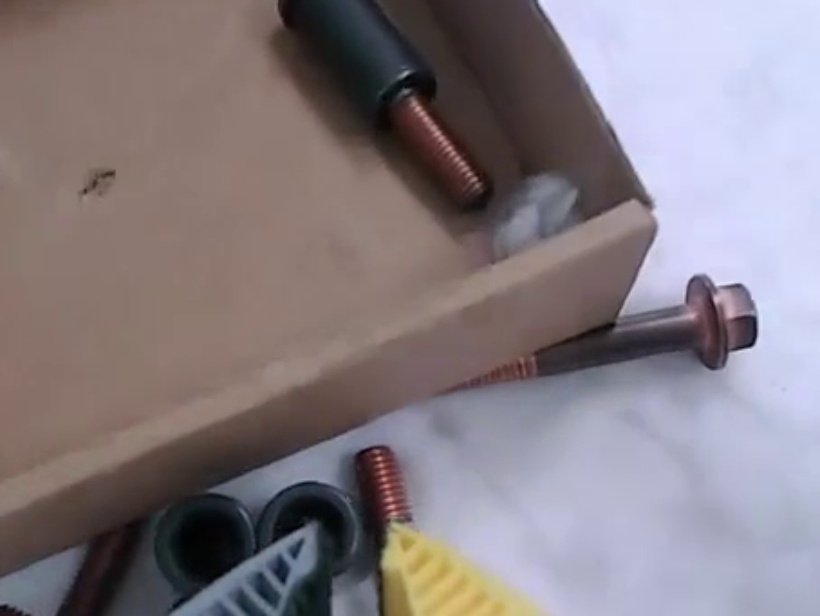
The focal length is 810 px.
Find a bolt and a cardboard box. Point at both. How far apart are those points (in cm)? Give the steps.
Bolt: pixel (326, 6), depth ~ 18.6 cm
Cardboard box: pixel (44, 351), depth ~ 18.0 cm
Gap in the image plane ~ 10.0 cm
Depth gap = 18.6 - 18.0 = 0.6 cm
Distance = sqrt(gap in the image plane**2 + depth gap**2) = sqrt(10.0**2 + 0.6**2) = 10.0 cm
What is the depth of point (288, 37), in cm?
20.1
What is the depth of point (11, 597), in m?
0.163
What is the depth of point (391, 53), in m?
0.182
